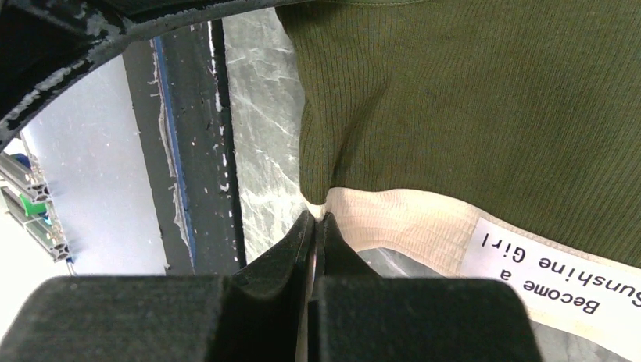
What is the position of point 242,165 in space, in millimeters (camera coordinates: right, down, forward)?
(-53, -10, 233)

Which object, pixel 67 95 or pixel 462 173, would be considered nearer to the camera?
pixel 462 173

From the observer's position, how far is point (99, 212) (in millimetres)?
446

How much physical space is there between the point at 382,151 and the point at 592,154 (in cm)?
7.3

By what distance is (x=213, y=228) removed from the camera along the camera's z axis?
28.1 cm

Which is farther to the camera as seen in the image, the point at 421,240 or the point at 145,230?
the point at 145,230

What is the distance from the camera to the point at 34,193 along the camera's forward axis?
586mm

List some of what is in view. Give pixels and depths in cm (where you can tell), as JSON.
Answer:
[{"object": "cream band", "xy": [400, 221]}, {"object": "white label", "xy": [564, 274], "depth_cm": 12.4}]

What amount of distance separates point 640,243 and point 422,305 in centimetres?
12.2

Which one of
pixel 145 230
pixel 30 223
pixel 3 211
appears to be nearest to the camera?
pixel 145 230

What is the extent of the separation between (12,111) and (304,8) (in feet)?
0.328

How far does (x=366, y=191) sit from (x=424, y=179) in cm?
2.6

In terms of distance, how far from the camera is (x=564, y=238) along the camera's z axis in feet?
0.395

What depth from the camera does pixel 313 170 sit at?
146 mm

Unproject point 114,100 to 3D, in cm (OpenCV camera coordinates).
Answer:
(-18.9, -7.5, 31.5)

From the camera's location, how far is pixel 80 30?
73 millimetres

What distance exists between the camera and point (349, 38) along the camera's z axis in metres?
0.133

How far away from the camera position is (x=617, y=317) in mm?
118
